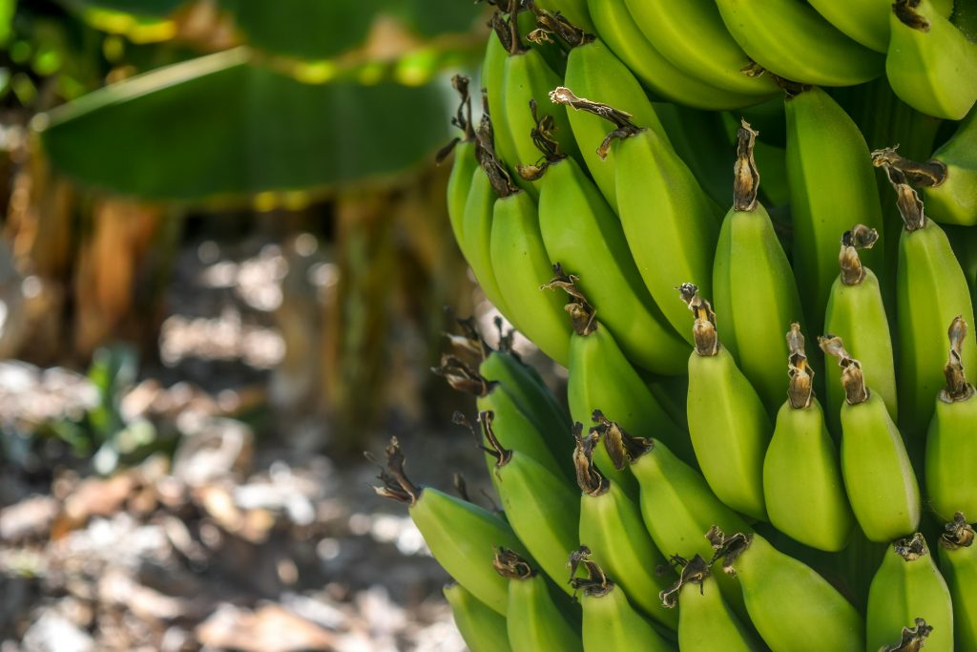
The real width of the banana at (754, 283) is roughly 35 mm.
